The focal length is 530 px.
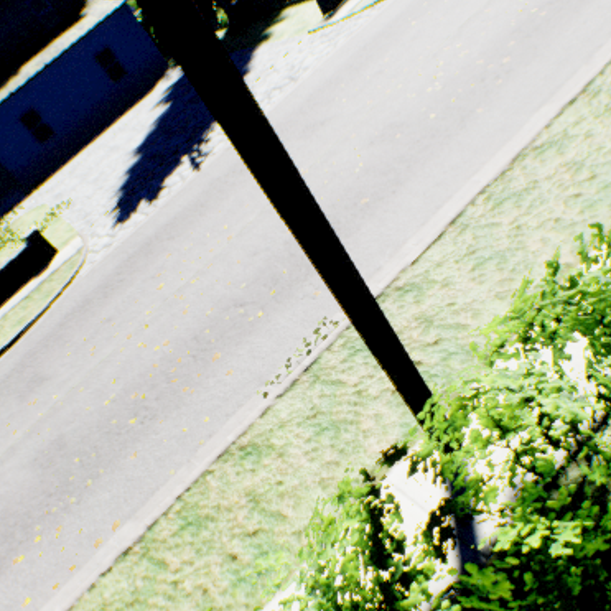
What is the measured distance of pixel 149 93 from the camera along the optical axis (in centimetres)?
2850

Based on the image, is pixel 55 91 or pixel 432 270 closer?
pixel 432 270

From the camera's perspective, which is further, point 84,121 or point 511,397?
point 84,121

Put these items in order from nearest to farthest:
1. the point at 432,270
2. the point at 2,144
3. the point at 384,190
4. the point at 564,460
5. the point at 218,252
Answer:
1. the point at 564,460
2. the point at 432,270
3. the point at 384,190
4. the point at 218,252
5. the point at 2,144

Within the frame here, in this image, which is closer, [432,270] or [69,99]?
[432,270]

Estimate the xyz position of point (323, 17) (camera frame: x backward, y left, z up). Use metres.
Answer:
(-18.98, -0.63, 9.51)

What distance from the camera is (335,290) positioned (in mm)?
3313

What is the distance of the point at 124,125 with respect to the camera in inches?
1013

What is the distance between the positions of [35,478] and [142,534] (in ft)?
10.7

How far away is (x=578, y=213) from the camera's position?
5.81 metres

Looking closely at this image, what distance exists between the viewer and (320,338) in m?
6.80

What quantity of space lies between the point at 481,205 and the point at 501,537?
17.4ft

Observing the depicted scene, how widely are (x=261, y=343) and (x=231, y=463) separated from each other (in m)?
2.03

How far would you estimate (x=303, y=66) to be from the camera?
16.1m

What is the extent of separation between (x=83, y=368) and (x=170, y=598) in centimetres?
593

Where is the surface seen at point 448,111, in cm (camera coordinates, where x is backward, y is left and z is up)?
(-938, -244, 323)

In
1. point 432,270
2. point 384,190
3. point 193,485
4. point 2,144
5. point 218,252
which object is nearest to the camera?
point 193,485

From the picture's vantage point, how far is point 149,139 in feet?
68.2

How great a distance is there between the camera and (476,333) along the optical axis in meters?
5.33

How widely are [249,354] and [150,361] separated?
2.22m

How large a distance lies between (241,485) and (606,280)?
4024mm

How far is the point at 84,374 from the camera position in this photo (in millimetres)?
9599

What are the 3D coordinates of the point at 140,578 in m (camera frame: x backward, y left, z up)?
(-5.27, 1.74, -2.89)
